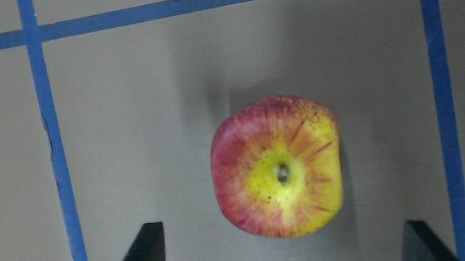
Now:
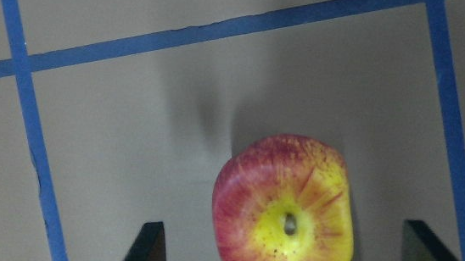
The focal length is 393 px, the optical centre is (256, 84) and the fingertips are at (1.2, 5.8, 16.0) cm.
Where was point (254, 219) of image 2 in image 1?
[249, 168]
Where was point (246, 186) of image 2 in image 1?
[241, 136]
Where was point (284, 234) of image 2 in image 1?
[278, 182]
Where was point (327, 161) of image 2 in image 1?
[317, 115]
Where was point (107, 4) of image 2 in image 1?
out of view
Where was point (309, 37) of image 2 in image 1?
[305, 4]
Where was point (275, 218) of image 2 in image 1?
[269, 167]
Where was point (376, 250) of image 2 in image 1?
[369, 210]
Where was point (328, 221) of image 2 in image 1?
[318, 168]
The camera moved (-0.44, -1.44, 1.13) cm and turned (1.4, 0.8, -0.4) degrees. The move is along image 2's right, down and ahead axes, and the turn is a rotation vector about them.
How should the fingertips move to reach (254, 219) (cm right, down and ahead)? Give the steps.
Match in image 1: (249, 168)
Lens distortion: small
Corrected for the turn = (249, 168) rotated by (-1.4, -0.8, 0.4) degrees = (243, 178)
Disparity in y = 178 - 219 = -41 px
Pixels from centre = 178 - 84 = 94 px
Depth = (focal length · move down - pixels from centre · move ahead) / disparity = (393 · (-1.44) - 94 · 1.13) / (-41) = (-565.92 - 106.22) / (-41) = -672.14 / (-41) = 16.4 cm
Right of the camera = (x - centre x) · depth / focal length = (254 - 256) · 16.4 / 393 = -0.1 cm
Down from the camera = (y - centre y) · depth / focal length = (219 - 84) · 16.4 / 393 = 5.6 cm
From the fingertips = (right, down, depth) - fingertips = (-0.1, 5.6, 16.4) - (1.2, 5.8, 16.0) = (-1.3, -0.2, 0.4) cm
Between the fingers? yes
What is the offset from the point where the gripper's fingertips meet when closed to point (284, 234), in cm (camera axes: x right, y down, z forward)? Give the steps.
Match in image 1: (278, 182)
Lens distortion: small
Corrected for the turn = (278, 182) rotated by (-1.4, -0.8, 0.4) degrees = (272, 192)
Disparity in y = 192 - 234 = -42 px
Pixels from centre = 192 - 84 = 108 px
Depth = (focal length · move down - pixels from centre · move ahead) / disparity = (393 · (-1.44) - 108 · 1.13) / (-42) = (-565.92 - 122.04) / (-42) = -687.96 / (-42) = 16.4 cm
Right of the camera = (x - centre x) · depth / focal length = (284 - 256) · 16.4 / 393 = 1.2 cm
Down from the camera = (y - centre y) · depth / focal length = (234 - 84) · 16.4 / 393 = 6.3 cm
From the fingertips = (right, down, depth) - fingertips = (1.2, 6.3, 16.4) - (1.2, 5.8, 16.0) = (0.0, 0.5, 0.4) cm
Between the fingers? yes
